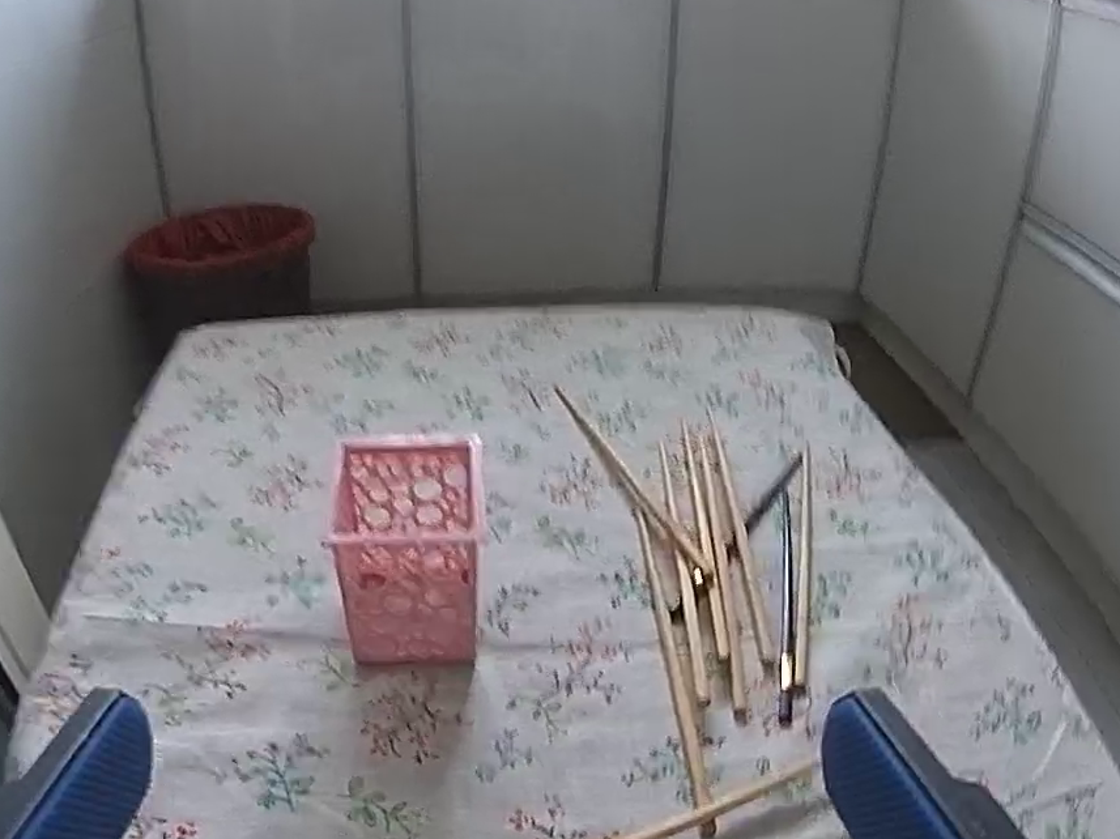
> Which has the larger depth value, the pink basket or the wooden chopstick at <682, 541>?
wooden chopstick
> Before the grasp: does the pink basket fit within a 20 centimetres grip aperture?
yes
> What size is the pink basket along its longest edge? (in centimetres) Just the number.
11.9
